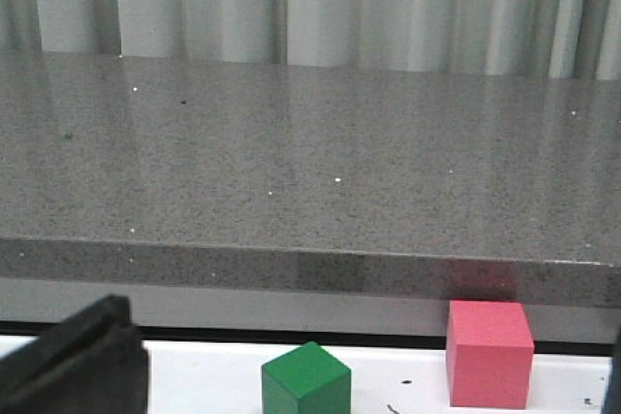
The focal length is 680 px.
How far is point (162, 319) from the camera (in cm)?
59.5
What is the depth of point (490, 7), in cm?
107.4
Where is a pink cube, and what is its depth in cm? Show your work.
Location: (490, 346)
Endpoints: (488, 406), (491, 302)
Size in the image = √((491 - 488)² + (406 - 302)²) = 104 px
True size ≈ 8.0 cm
Depth = focal length · true size / size in the image = 680 · 8.0 / 104 = 52.3 cm
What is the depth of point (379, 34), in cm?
110.9
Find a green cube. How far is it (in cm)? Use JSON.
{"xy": [308, 384], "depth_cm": 47.9}
